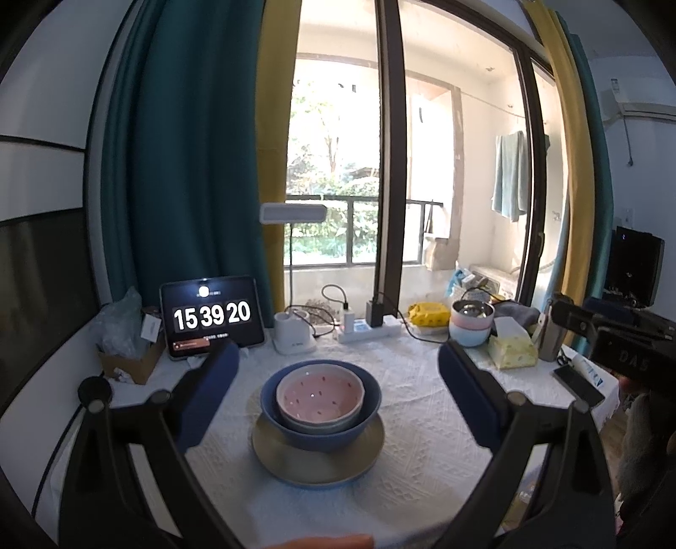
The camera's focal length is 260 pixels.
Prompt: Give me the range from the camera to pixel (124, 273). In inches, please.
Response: 19.8 in.

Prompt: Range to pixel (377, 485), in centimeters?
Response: 26.2 cm.

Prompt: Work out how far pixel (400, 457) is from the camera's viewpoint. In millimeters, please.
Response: 310 mm.

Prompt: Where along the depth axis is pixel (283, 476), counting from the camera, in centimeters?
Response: 24.8 cm.

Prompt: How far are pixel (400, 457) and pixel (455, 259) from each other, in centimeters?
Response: 248.4 cm.

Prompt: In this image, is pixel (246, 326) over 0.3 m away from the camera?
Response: Yep.

